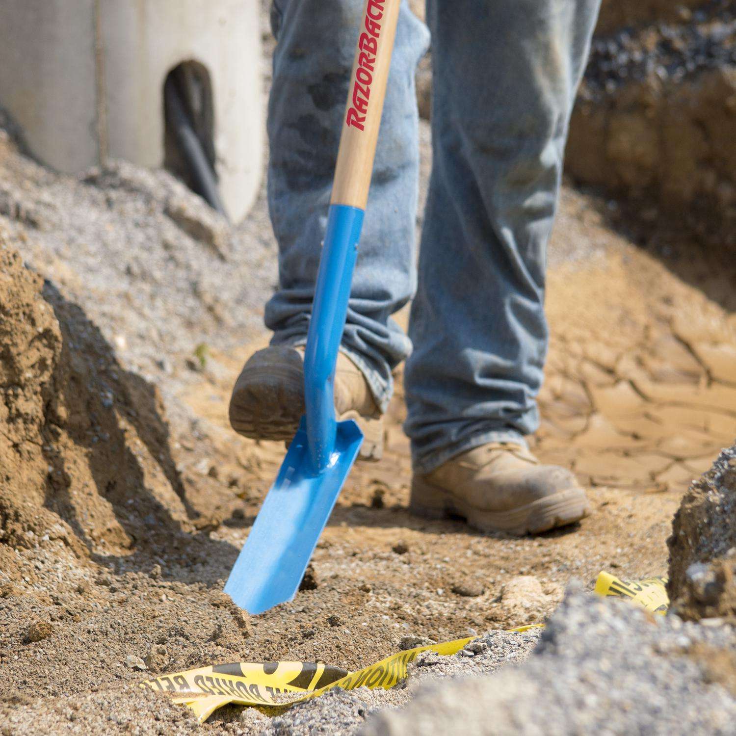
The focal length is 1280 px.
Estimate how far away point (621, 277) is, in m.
3.832
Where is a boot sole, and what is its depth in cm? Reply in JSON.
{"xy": [500, 520], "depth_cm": 193.8}
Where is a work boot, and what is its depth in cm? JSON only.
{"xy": [500, 491], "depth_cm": 192.2}
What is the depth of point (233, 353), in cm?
291.1
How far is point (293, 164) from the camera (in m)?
1.760
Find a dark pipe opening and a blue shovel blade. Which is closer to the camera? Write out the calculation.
Dark pipe opening: pixel (191, 130), depth ~ 321.6 cm
Blue shovel blade: pixel (291, 522), depth ~ 159.1 cm
Compare the depths: 159.1 < 321.6
Closer: blue shovel blade
